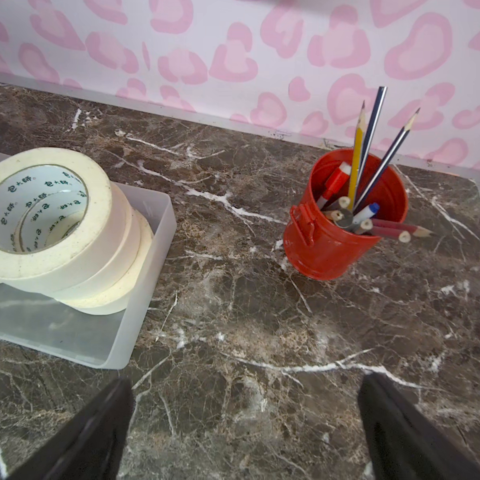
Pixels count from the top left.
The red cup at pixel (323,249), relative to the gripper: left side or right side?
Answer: right
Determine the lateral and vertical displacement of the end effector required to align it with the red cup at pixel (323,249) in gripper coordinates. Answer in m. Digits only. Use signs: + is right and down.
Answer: (0.080, 0.039)
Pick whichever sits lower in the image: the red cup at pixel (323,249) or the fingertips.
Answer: the fingertips
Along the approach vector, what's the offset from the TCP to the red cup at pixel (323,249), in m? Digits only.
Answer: 0.175
